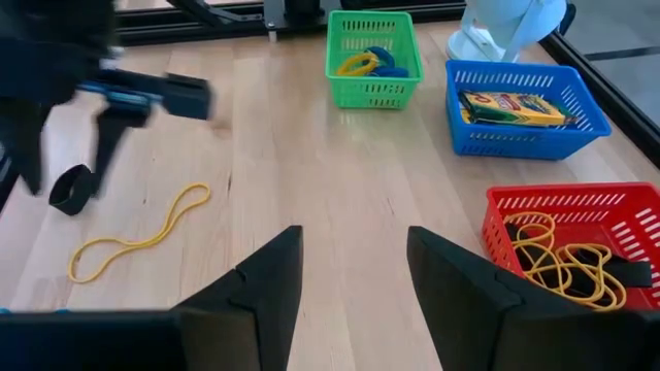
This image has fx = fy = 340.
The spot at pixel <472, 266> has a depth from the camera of 8 cm.
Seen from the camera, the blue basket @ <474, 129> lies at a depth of 34 cm.
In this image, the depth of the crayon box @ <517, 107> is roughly 38 cm.
